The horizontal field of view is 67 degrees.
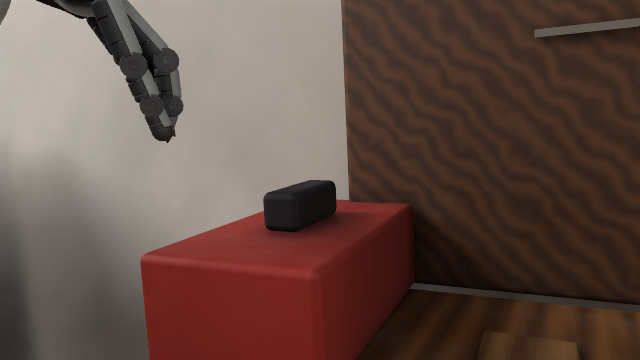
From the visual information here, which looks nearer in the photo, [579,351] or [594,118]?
[579,351]

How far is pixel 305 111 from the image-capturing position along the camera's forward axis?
907mm

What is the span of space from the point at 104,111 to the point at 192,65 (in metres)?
0.276

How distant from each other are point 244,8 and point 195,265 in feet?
1.981

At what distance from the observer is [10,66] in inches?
48.86

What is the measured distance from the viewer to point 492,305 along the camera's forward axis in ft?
2.200

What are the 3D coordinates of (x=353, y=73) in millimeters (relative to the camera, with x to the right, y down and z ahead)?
(53, -168, 764)

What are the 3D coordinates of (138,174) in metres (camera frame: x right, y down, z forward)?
(-0.413, -0.013, 1.105)

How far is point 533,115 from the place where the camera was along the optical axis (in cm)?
66.3

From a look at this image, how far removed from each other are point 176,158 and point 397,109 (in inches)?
20.99

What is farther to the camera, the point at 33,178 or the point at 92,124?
the point at 33,178

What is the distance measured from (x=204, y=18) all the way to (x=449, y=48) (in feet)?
1.703

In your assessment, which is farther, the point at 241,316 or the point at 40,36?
the point at 40,36

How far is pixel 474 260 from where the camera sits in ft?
2.371

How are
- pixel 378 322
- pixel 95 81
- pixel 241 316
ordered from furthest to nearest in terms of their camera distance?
1. pixel 95 81
2. pixel 378 322
3. pixel 241 316

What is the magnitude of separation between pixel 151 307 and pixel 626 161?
0.608 metres

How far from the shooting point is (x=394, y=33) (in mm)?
728

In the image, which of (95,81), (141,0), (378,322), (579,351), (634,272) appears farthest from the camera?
(95,81)

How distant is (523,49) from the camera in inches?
25.90

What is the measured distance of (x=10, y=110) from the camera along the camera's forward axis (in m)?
1.264

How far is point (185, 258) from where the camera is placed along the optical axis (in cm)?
50.7

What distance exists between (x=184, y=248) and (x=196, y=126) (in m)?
0.522

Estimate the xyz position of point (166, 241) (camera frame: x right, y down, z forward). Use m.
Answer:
(-0.346, 0.139, 1.096)
